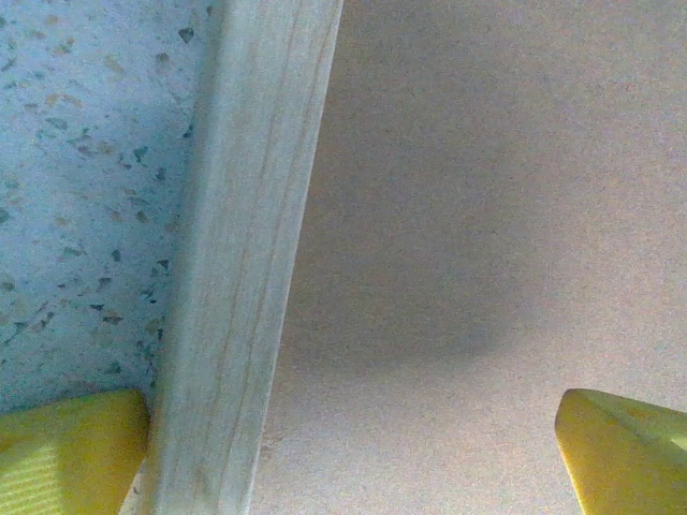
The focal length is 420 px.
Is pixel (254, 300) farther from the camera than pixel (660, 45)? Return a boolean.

False

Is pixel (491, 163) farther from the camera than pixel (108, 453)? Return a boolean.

True

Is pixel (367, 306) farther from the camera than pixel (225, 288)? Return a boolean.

True

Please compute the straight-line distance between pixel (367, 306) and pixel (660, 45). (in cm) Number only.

13.3

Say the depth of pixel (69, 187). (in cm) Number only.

7.8

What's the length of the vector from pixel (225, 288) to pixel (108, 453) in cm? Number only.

3.9

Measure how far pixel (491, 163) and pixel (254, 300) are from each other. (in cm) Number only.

8.0

